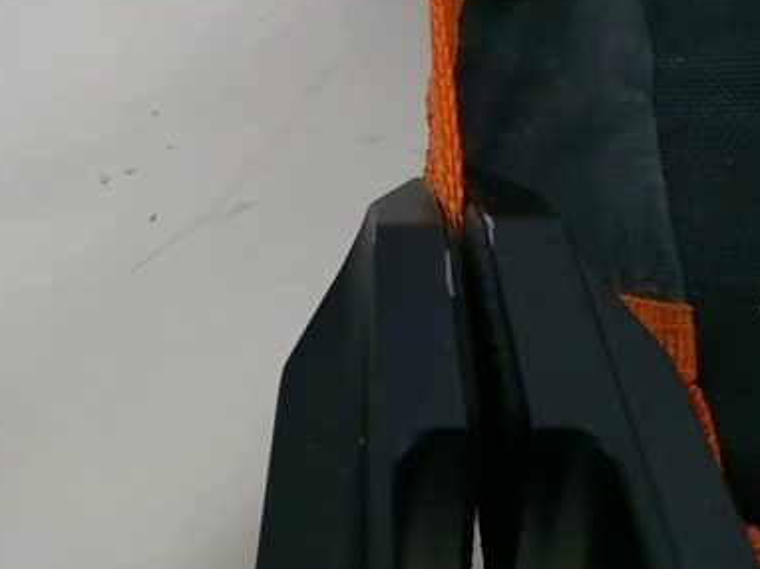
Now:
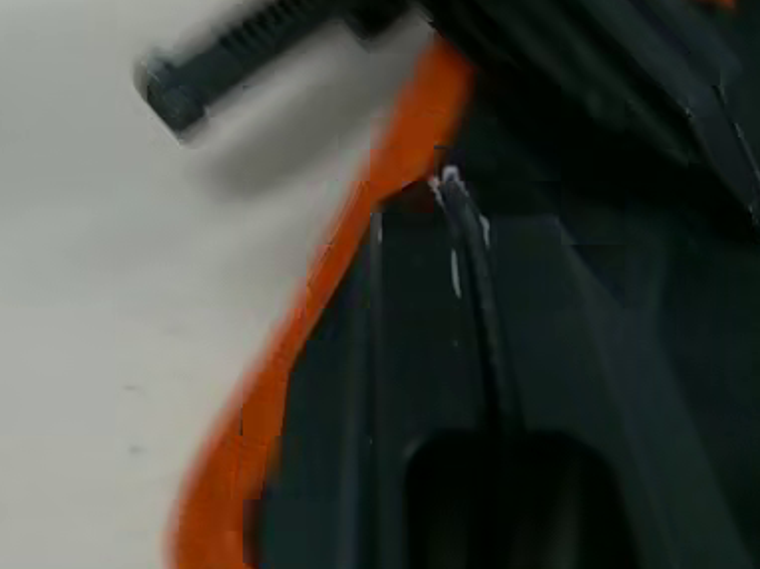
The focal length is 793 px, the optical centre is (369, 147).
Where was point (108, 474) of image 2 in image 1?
[139, 240]
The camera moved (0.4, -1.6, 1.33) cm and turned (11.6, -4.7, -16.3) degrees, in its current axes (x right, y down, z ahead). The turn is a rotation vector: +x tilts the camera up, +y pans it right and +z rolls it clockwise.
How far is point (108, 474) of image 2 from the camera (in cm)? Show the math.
In image 1: (139, 240)
Lens distortion: small
Corrected for the turn = (139, 240) rotated by (-11.6, 4.7, 16.3) degrees = (160, 341)
Parallax in y = 341 - 474 = -133 px
Pixels from centre = 341 - 147 = 194 px
Depth = (focal length * move down - pixels from centre * move ahead) / parallax = (793 * (-1.6) - 194 * 1.33) / (-133) = (-1268.8 - 258.02) / (-133) = -1526.82 / (-133) = 11.5 cm
